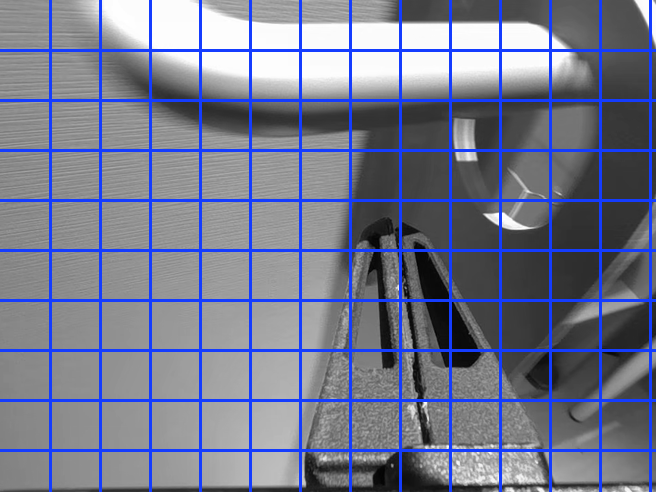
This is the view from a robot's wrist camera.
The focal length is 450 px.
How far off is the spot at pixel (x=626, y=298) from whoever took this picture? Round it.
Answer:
0.85 meters
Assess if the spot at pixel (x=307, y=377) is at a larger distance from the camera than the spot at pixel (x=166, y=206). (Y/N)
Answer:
Y
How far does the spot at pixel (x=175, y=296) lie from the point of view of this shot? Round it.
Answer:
0.23 meters
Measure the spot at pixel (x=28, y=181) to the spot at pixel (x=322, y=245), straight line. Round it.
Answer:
0.13 meters
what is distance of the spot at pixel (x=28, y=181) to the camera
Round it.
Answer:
0.16 meters
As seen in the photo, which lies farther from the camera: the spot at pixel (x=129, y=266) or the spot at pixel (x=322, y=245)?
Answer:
The spot at pixel (x=322, y=245)
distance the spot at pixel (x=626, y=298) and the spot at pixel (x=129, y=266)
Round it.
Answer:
0.95 meters
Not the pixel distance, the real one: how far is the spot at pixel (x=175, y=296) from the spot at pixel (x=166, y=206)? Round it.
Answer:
0.06 meters
